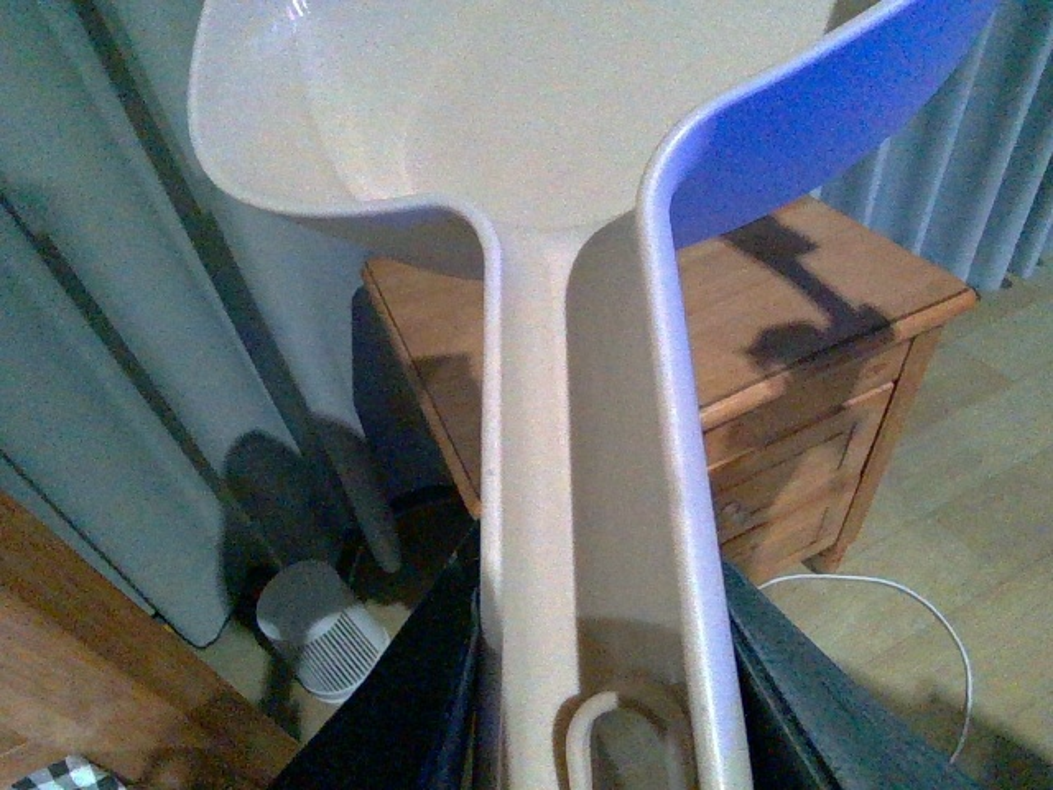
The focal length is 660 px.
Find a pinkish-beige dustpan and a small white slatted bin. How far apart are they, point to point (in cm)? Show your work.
Pinkish-beige dustpan: at (496, 116), depth ≈ 19.7 cm
Small white slatted bin: at (321, 632), depth ≈ 77.1 cm
Offset in the image plane ≈ 42.6 cm
Depth offset = 77.1 − 19.7 = 57.4 cm
Total distance = √(offset in the image plane² + depth offset²) = √(42.6² + 57.4²) = 71.5 cm
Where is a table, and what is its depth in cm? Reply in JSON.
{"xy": [839, 321], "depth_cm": 56.1}
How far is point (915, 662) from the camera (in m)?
0.791
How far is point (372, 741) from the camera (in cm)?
6.2
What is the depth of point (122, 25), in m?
0.507
